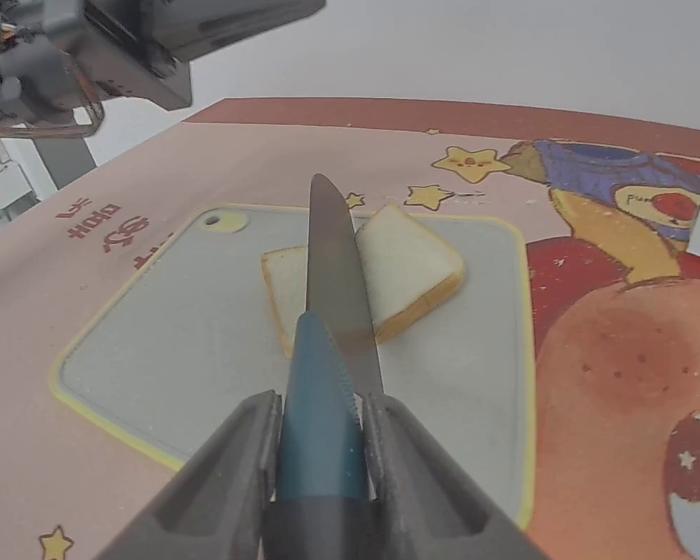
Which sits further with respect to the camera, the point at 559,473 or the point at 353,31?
the point at 353,31

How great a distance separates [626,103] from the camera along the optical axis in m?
0.329

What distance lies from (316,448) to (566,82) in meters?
0.449

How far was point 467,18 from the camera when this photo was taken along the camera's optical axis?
13.81 inches

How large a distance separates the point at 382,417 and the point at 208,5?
0.147 metres

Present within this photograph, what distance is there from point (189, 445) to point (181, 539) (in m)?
0.120

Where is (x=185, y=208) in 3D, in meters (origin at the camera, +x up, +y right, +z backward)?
(0.063, -0.154, -0.320)

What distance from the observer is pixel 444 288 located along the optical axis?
7.61 inches

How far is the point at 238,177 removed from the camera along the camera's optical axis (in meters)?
0.351

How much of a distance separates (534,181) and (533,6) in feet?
0.717

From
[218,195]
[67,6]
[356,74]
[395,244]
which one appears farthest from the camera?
[356,74]

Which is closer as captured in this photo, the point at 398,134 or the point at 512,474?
the point at 512,474

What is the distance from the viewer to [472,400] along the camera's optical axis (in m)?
0.157

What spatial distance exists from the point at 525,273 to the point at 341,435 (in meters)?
0.162

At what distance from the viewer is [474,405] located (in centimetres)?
15.5

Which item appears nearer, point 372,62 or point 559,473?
point 559,473

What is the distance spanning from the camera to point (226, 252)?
10.14 inches

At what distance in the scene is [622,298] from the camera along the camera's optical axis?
183mm

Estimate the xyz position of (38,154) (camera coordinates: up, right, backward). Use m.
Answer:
(0.758, -2.089, -1.883)

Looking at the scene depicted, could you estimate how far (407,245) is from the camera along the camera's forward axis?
0.682 feet

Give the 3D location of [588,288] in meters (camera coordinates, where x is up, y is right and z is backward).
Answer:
(-0.009, 0.135, -0.192)

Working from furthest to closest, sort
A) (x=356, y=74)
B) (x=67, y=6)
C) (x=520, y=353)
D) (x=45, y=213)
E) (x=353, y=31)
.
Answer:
1. (x=356, y=74)
2. (x=353, y=31)
3. (x=45, y=213)
4. (x=520, y=353)
5. (x=67, y=6)

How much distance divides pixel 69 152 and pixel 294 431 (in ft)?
9.364
